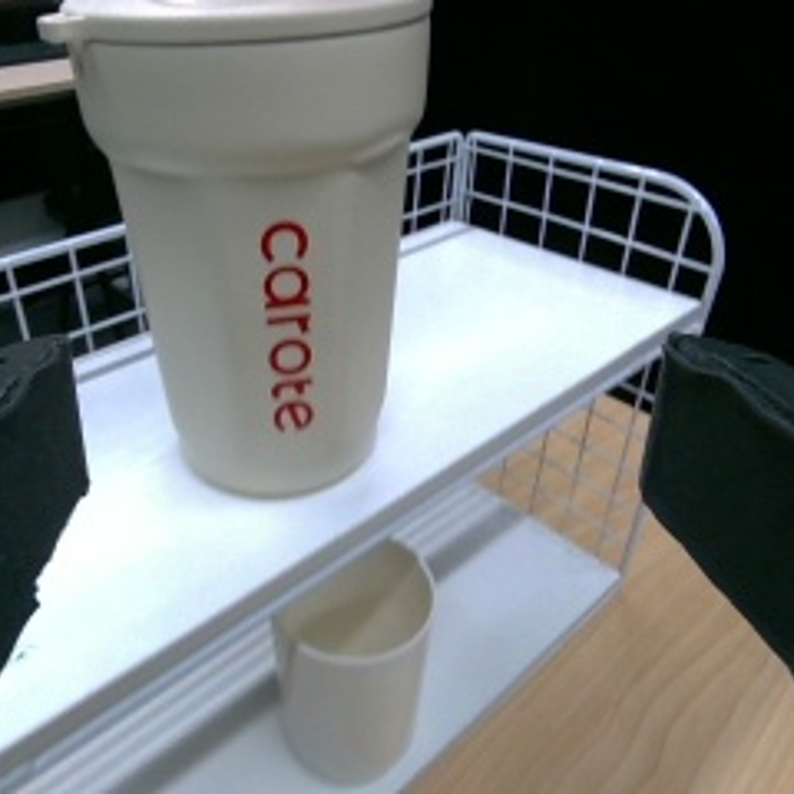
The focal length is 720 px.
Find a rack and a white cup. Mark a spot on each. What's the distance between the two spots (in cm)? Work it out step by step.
Rack: at (196, 567), depth ≈ 20.7 cm
White cup: at (355, 626), depth ≈ 34.5 cm
Offset in the image plane ≈ 8.1 cm
Depth offset = 34.5 - 20.7 = 13.8 cm
Straight-line distance = √(offset in the image plane² + depth offset²) = √(8.1² + 13.8²) = 16.0 cm
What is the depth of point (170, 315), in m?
0.20
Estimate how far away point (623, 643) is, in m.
0.42
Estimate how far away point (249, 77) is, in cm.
14.8
